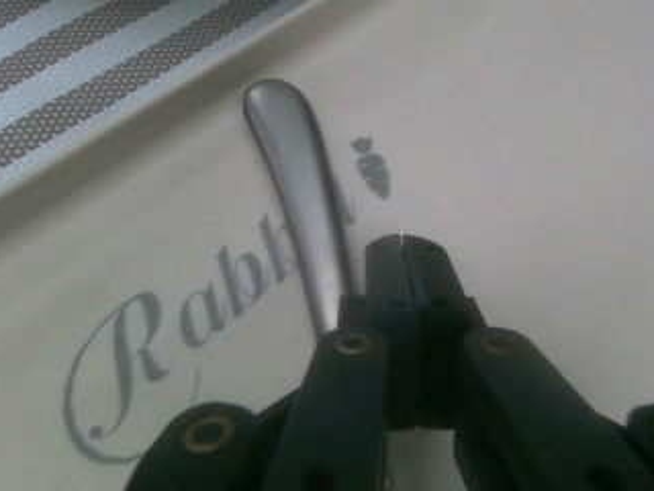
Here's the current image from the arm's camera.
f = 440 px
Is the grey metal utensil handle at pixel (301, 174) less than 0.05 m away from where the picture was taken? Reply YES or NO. NO.
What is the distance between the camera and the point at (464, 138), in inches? 5.1 in.
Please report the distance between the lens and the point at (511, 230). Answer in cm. 11.9 cm.
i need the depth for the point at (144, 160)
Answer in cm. 12.0 cm.
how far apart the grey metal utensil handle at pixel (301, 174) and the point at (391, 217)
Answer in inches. 1.0 in.
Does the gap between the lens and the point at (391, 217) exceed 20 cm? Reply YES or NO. NO.
